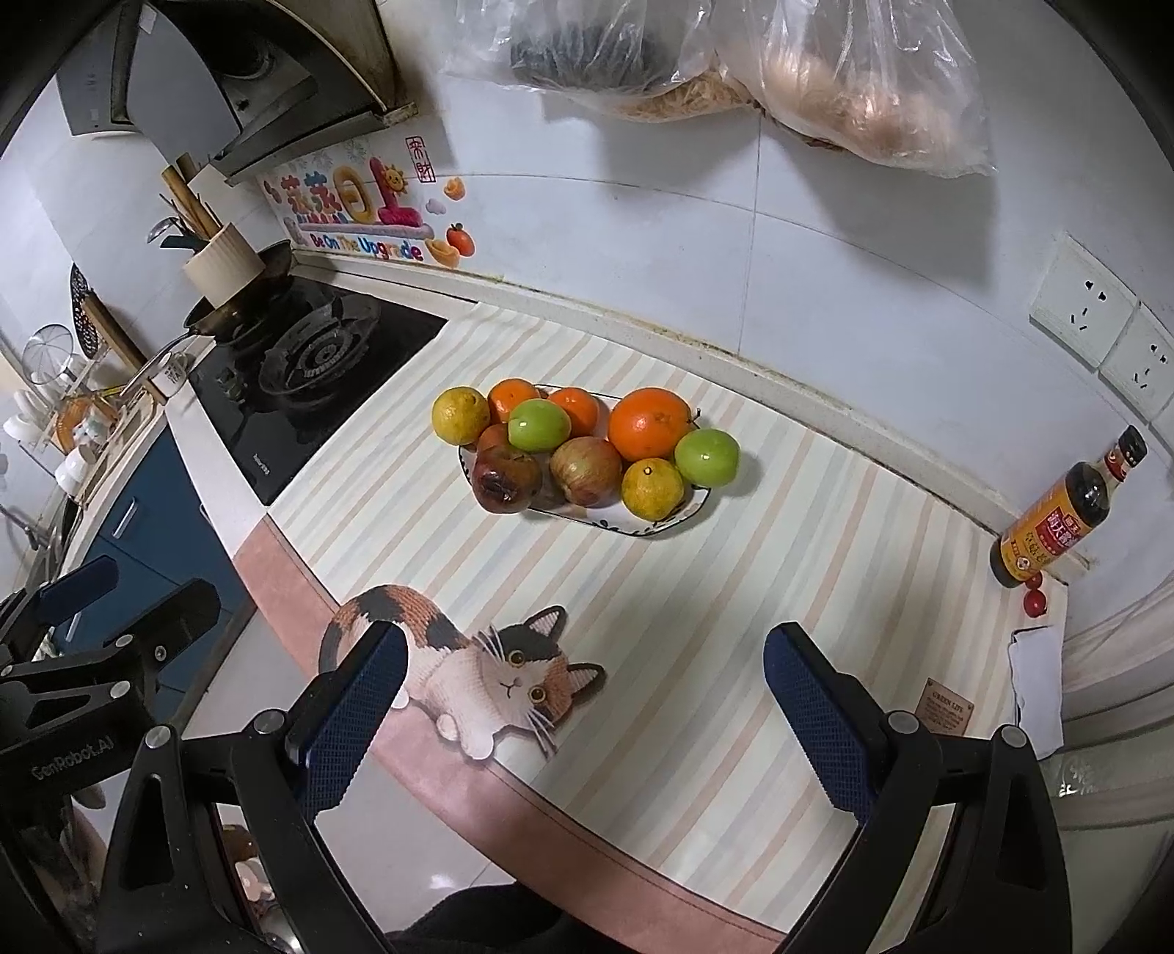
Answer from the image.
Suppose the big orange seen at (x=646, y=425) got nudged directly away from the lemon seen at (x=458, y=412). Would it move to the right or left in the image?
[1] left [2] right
2
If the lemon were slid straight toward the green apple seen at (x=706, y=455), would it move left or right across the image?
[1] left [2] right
2
